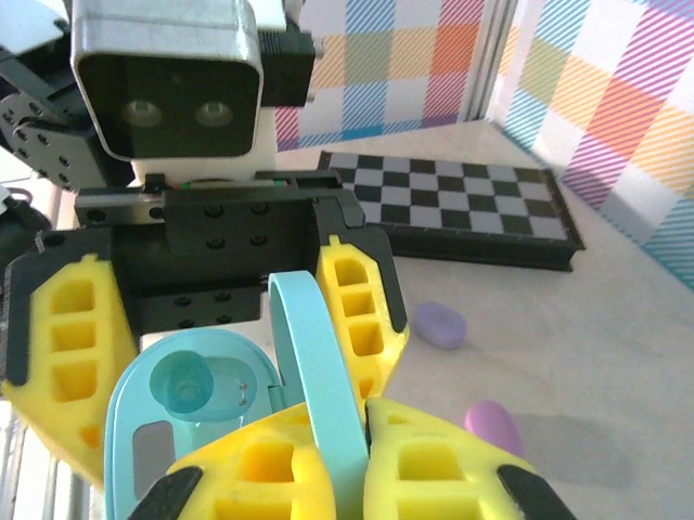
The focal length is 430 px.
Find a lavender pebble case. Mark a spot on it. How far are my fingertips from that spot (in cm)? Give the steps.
Where the fingertips would meet: pixel (348, 422), depth ≈ 9.3 cm
Lavender pebble case: pixel (442, 324), depth ≈ 45.8 cm
Ahead = object depth − fingertip depth = 45.8 − 9.3 = 36.5 cm
Right of the fingertips ≈ 10.7 cm
Down from the fingertips ≈ 3.3 cm
Total distance = √(ahead² + right² + down²) = √(36.5² + 10.7² + 3.3²) = 38.2 cm
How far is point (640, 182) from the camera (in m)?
0.597
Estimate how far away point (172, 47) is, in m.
0.093
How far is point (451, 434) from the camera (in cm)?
7.2
